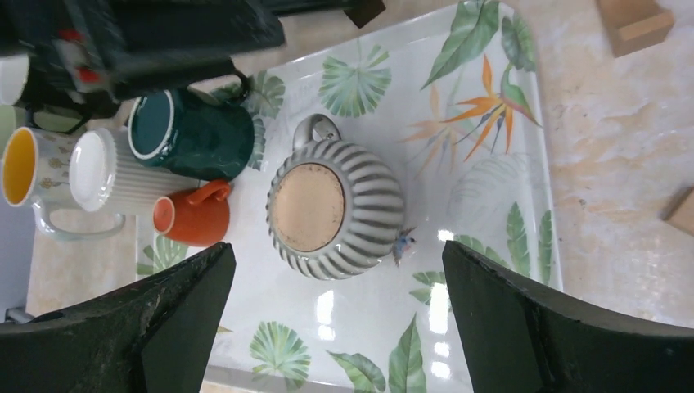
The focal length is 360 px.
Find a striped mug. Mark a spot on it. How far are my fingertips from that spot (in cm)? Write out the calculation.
Where the fingertips would meet: pixel (337, 247), depth ≈ 14.9 cm
Striped mug: pixel (335, 209), depth ≈ 22.3 cm
Ahead = object depth - fingertip depth = 22.3 - 14.9 = 7.4 cm
Right of the fingertips ≈ -0.3 cm
Down from the fingertips ≈ -1.4 cm
Total distance = sqrt(ahead^2 + right^2 + down^2) = sqrt(7.4^2 + (-0.3)^2 + (-1.4)^2) = 7.5 cm
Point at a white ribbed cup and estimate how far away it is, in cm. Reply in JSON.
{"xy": [106, 172], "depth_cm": 32.5}
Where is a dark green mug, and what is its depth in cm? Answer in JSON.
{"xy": [192, 135], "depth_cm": 30.7}
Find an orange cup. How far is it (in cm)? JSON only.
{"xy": [196, 217], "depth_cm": 34.6}
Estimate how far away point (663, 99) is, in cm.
21.6
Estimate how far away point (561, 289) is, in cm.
21.8
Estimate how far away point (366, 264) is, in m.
0.237
